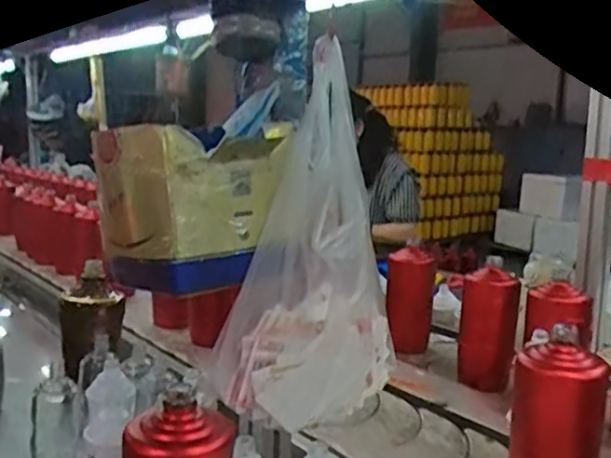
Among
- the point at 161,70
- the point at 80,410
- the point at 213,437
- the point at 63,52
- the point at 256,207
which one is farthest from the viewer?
the point at 63,52

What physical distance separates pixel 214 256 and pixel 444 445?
1.424 ft

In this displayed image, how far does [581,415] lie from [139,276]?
43.5cm

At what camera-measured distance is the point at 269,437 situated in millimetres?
650

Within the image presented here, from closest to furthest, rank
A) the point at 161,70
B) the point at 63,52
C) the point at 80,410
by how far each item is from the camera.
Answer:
the point at 80,410, the point at 161,70, the point at 63,52

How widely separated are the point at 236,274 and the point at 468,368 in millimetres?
539

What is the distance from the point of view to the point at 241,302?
549 millimetres

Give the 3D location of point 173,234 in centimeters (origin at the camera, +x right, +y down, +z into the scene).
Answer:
(-10.3, 0.4, 50.9)

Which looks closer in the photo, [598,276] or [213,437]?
[213,437]

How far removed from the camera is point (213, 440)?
0.49 meters

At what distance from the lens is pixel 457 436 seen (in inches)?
32.01

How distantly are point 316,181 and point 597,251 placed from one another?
0.69m

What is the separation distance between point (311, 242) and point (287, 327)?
7.9cm

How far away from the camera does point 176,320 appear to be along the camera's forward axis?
1139 millimetres

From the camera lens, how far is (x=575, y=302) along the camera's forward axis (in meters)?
0.88

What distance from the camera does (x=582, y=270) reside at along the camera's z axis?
1.08 meters

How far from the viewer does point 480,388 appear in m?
0.97

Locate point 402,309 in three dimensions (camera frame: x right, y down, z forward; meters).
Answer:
(0.163, 0.135, 1.083)

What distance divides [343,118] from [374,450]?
1.364 feet

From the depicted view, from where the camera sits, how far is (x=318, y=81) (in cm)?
55.8

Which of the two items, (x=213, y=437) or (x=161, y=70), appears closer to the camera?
(x=213, y=437)

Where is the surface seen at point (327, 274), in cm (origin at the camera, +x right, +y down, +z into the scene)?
(2.0, 4.0, 57.9)
